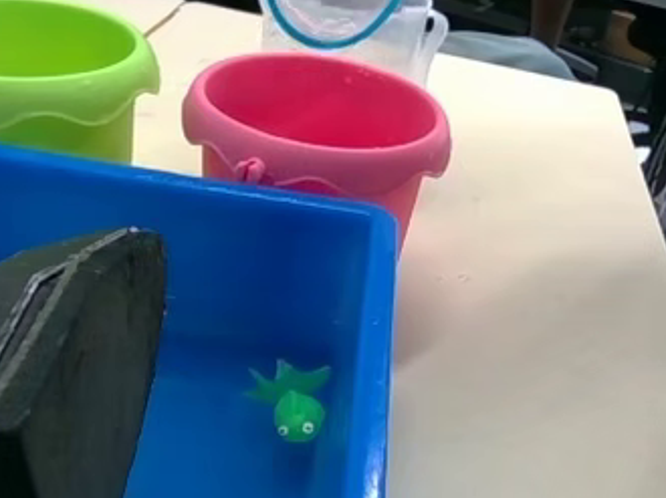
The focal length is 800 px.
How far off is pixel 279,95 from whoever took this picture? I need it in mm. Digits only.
413
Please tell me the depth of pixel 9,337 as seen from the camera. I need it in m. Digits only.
0.066
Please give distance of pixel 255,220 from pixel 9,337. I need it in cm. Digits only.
24.5
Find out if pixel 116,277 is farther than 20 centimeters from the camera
No
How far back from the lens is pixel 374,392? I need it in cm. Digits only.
23.0
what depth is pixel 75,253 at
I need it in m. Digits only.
0.080
